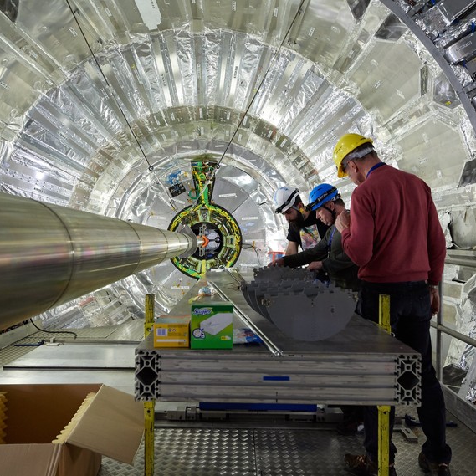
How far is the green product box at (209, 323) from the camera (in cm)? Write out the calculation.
Edge pixels: (211, 302), (211, 349)
Actual size ≈ 15.0 cm
Apparent size = 349 − 302 = 47 px
Focal length ≈ 410 px
Depth = focal length × actual size / apparent size = 410 × 15.0 / 47 = 130.9 cm
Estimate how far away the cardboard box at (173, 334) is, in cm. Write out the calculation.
Edge pixels: (152, 331), (189, 331)
Actual size ≈ 11.8 cm
Apparent size = 189 − 152 = 37 px
Depth = focal length × actual size / apparent size = 410 × 11.8 / 37 = 130.8 cm
